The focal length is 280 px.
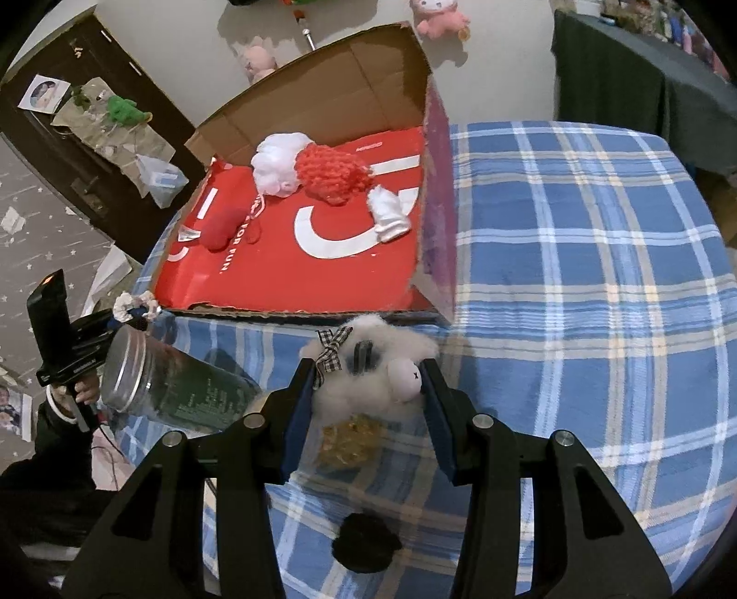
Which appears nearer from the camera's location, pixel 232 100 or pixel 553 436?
pixel 553 436

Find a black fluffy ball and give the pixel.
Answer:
(366, 542)

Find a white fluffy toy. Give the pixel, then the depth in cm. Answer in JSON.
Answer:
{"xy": [364, 392], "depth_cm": 10.2}

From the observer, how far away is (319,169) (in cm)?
25.5

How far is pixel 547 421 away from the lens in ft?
0.42

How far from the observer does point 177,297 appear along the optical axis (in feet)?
1.06

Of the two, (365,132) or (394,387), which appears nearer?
(394,387)

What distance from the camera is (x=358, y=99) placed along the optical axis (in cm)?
28.4

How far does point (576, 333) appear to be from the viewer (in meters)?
0.14

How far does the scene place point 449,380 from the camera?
166mm

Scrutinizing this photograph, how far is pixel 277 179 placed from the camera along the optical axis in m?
0.31

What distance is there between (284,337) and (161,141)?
1567 mm

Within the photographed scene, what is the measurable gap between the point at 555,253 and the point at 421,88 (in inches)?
9.07

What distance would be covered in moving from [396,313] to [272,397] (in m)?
0.09

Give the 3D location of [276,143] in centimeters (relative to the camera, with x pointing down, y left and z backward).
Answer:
(-18.1, 10.9, -29.8)

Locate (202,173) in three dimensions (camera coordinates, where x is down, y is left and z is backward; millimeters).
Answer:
(-708, 959, -1355)

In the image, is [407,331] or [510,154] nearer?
[407,331]

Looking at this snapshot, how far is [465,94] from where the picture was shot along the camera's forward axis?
90.1 cm

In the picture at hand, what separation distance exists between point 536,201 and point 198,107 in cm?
170.9
